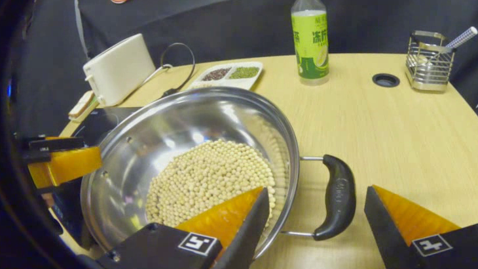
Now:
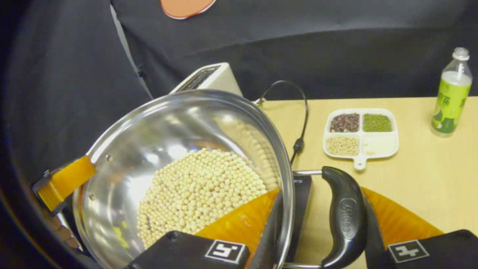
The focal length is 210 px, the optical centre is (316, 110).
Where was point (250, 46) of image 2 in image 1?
[167, 20]
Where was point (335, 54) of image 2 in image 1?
[233, 21]
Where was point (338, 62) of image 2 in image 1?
[236, 28]
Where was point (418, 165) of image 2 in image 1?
hidden
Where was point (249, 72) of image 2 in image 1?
[165, 43]
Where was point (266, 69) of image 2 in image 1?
[179, 41]
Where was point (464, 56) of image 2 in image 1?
out of view
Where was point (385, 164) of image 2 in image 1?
hidden
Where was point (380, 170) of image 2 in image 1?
hidden
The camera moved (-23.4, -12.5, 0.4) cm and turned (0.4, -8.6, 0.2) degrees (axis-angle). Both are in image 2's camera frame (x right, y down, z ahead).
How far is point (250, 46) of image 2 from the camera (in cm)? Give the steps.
In image 1: (167, 20)
Lens distortion: too large to triangulate
Estimated depth ≈ 62.1 cm
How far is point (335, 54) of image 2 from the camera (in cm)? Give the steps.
In image 1: (233, 21)
Lens distortion: too large to triangulate
Estimated depth ≈ 61.3 cm
